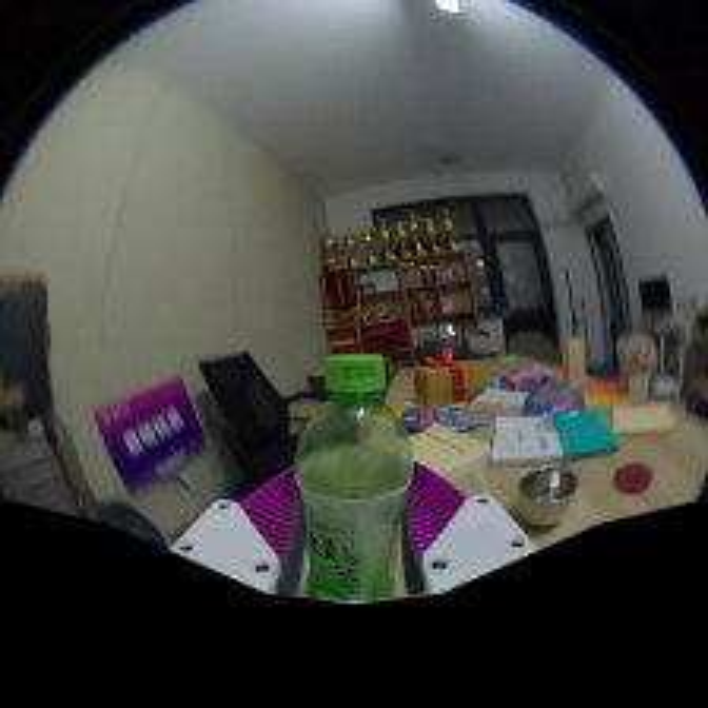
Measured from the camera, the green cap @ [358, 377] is 10 centimeters away.
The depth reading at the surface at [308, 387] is 273 centimeters.
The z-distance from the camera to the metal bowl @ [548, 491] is 24 centimeters.
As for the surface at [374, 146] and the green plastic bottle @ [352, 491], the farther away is the surface at [374, 146].
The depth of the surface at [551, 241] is 284 centimeters.
